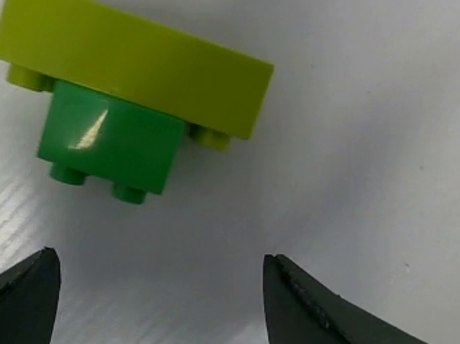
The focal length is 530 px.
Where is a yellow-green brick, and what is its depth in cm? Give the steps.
Location: (55, 34)
Edge pixels: (117, 97), (144, 18)
Apparent size = sqrt((144 - 117)^2 + (97 - 18)^2) = 83 px
True size ≈ 1.9 cm
Distance from the camera = focal length * true size / apparent size = 530 * 1.9 / 83 = 12.1 cm
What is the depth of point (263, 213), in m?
0.16
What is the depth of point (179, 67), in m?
0.12
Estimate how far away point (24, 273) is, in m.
0.12
